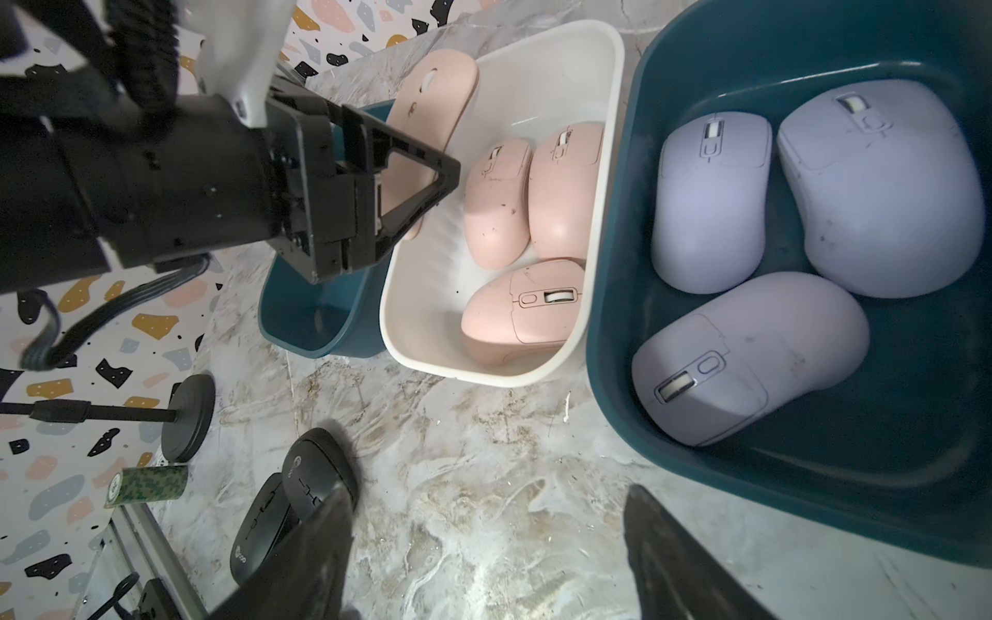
When passing the pink mice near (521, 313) over to the black mouse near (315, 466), does the object travel leftward in the photo?
[A] yes [B] no
Answer: [A] yes
Which half of the frame is the better place to drop a tool that must not touch the black mouse, right or left?
[A] left [B] right
Answer: [B] right
If this photo were rotated 180 degrees, which would then sit nearer the top edge, the pink mice or the black mouse?
[A] the black mouse [B] the pink mice
Answer: [A] the black mouse
